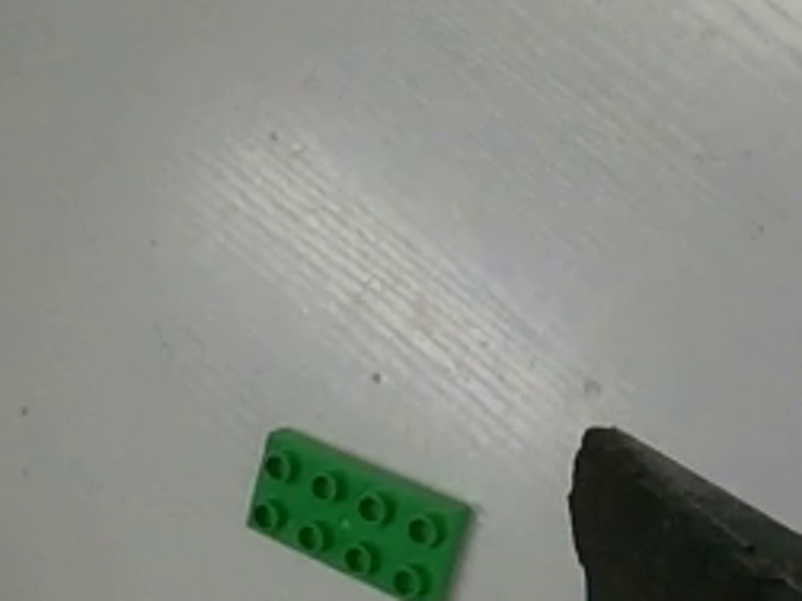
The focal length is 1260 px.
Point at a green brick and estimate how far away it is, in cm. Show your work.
Position in the image: (394, 535)
Opposite edges: (258, 477), (455, 562)
Size in pixels = √((455 − 258)² + (562 − 477)²) = 215 px
Physical size ≈ 6.4 cm
Distance from the camera = focal length × physical size / size in pixels = 1260 × 6.4 / 215 = 37.5 cm
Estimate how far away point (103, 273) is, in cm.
41.6
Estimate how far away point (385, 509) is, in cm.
35.6
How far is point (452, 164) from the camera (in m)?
0.350
